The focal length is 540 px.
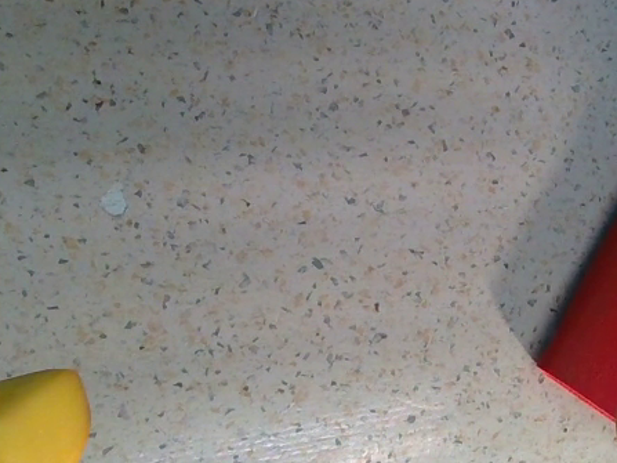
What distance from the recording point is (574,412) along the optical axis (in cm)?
23.6

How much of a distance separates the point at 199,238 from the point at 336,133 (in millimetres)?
62

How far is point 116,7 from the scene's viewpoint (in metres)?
0.176

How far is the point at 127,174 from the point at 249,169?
0.040 m

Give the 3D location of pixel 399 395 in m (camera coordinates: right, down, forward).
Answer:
(0.036, 0.064, 0.213)

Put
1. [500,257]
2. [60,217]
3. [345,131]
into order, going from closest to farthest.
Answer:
[60,217], [345,131], [500,257]

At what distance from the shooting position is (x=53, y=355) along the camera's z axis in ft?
0.589

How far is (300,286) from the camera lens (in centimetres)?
19.9

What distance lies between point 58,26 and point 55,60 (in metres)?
0.011

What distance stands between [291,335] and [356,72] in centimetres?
10.0

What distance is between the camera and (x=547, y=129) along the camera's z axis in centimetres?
22.2

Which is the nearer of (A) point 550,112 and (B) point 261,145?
(B) point 261,145

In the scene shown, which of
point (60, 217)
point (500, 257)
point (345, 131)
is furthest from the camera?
point (500, 257)

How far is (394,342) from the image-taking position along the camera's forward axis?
210mm

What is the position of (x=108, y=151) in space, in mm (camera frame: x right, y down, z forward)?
(-65, -26, 179)

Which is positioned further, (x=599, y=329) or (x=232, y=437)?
(x=599, y=329)

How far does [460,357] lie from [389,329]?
1.35 inches

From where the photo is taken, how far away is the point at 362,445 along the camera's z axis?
21.0cm

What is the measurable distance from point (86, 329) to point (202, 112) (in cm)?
8.1

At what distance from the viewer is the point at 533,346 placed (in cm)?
22.7

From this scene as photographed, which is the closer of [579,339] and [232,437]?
[232,437]

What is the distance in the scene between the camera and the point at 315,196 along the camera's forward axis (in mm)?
198

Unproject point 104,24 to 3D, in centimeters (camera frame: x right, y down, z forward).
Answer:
(-6.6, -6.7, 17.5)
